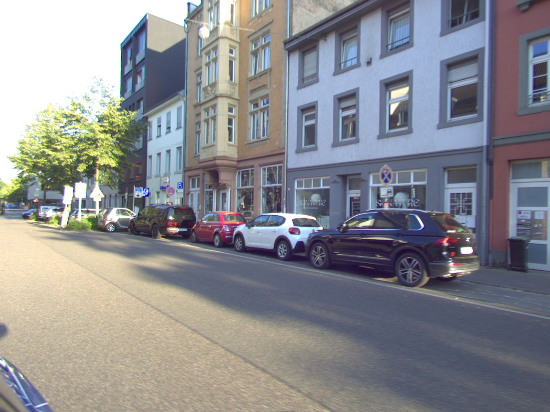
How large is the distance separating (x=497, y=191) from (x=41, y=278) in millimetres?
11992

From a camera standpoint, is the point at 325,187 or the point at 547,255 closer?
the point at 547,255

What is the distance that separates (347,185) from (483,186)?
5.69 meters

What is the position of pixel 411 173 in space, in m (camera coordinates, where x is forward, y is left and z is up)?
(12.14, -4.89, 1.13)

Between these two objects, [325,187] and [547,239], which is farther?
[325,187]

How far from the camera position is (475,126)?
34.3 feet

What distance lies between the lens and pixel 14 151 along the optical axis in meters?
41.0

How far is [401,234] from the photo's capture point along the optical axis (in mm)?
7439

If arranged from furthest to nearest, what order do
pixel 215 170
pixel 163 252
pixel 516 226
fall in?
pixel 215 170, pixel 163 252, pixel 516 226

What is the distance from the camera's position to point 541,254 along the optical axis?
30.8 feet

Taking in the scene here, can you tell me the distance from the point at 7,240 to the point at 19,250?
4197mm

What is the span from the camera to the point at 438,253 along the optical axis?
6694 millimetres

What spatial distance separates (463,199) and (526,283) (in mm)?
4559

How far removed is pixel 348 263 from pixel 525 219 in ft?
18.4

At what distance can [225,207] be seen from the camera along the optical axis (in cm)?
2104

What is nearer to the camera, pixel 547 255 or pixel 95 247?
pixel 547 255

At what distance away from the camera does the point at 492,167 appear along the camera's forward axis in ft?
33.0

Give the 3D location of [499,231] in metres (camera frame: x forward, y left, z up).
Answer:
(9.84, -6.58, -0.73)

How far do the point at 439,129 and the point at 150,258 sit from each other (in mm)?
10308

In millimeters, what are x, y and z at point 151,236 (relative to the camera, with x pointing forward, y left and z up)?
(17234, 6144, -1463)

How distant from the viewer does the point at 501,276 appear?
9137 millimetres

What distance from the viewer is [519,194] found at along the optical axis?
9.78m

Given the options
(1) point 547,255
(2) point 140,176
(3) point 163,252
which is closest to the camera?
(1) point 547,255
